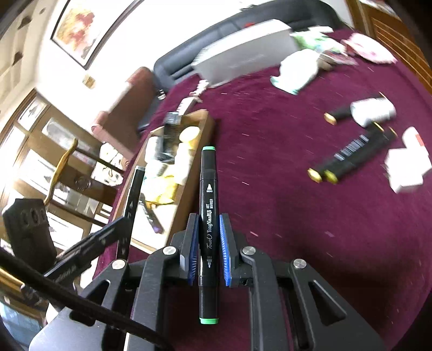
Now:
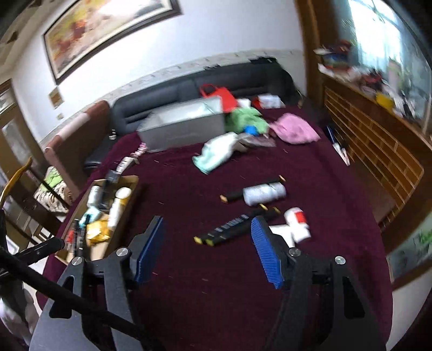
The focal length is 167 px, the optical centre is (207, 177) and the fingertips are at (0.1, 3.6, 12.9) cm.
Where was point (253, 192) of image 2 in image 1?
[364, 107]
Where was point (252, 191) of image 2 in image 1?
[362, 105]
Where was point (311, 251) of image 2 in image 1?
out of view
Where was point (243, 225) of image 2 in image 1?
[365, 150]
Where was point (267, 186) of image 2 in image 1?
[376, 100]
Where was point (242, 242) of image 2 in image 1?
[370, 173]
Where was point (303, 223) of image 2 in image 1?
[424, 147]
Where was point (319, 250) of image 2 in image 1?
out of view
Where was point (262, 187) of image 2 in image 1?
[371, 101]
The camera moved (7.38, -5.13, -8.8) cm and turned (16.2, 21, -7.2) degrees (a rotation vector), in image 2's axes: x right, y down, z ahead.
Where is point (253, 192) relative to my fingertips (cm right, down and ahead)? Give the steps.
Match in image 1: (364, 107)
Lens distortion: too large to triangulate
Depth ≈ 31.9 cm
Right of the camera ≈ 9.1 cm
Down from the camera ≈ 3.0 cm
Offset = (right, down, depth) - fingertips = (9.1, 3.0, 31.9) - (0.1, 3.6, 12.9) = (9.0, -0.6, 19.0) cm
Is that point where the fingertips would close? no
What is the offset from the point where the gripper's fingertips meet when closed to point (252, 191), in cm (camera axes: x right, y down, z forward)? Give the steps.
Match in image 1: (362, 105)
Lens distortion: too large to triangulate
Depth ≈ 32.2 cm
Right of the camera ≈ 8.9 cm
Down from the camera ≈ 2.7 cm
Offset = (right, down, depth) - fingertips = (8.9, 2.7, 32.2) - (0.1, 3.6, 12.9) = (8.8, -0.9, 19.3) cm
Is that point where the fingertips would close? no
